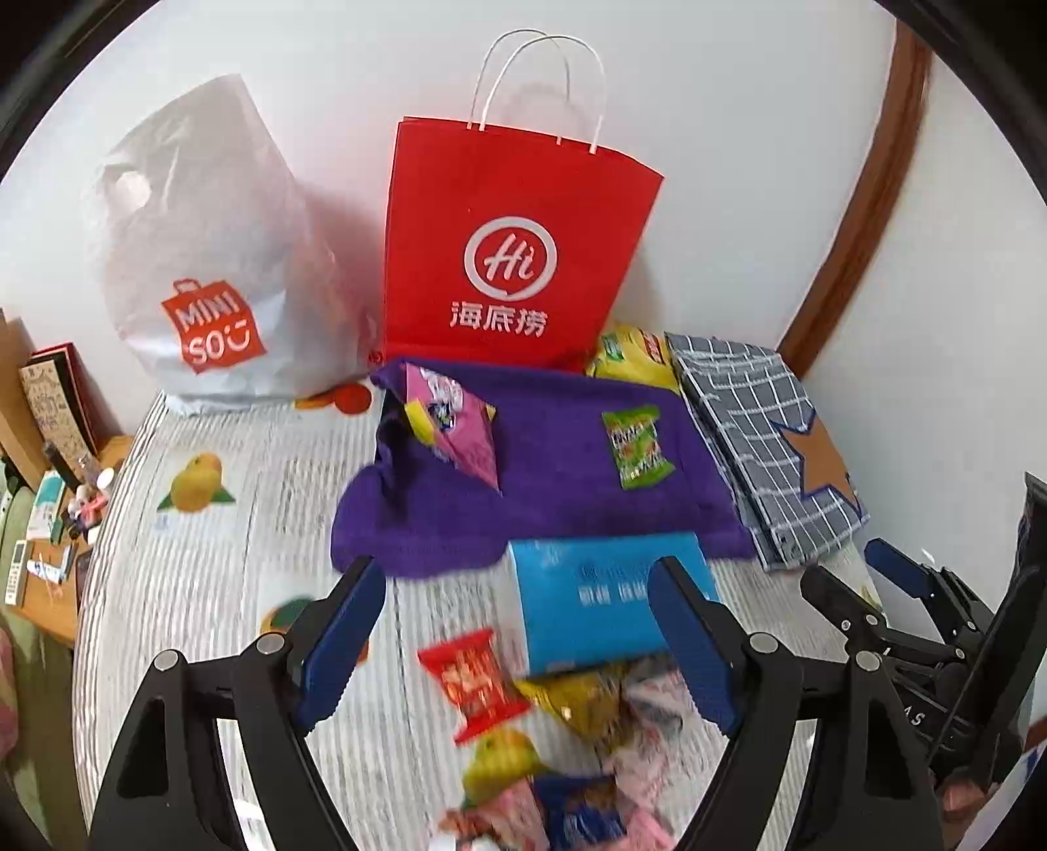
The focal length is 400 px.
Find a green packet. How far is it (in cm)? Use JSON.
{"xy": [635, 449], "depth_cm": 38.0}
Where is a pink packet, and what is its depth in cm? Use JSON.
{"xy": [457, 426], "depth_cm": 32.1}
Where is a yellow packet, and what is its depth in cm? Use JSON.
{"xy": [576, 704], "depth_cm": 21.1}
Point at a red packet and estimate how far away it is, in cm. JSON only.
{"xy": [472, 681], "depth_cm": 22.5}
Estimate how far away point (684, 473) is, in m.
0.408
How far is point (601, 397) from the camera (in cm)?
45.1
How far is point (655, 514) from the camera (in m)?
0.372
